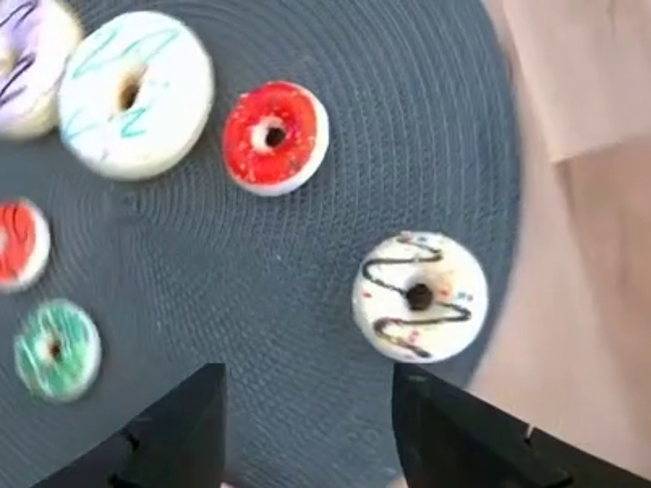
Question: Suppose someone rolled the white donut @ x=135, y=96 directly at the lilac donut @ x=26, y=31. Would it head toward the left or right of the photo?
Answer: left

Question: Camera's-eye view: which sideways move, left or right, would carry the gripper clear of the white donut @ x=135, y=96?
Answer: right

Question: Would the lilac donut @ x=26, y=31 get closer to the centre if the camera's view shifted left?
Answer: yes

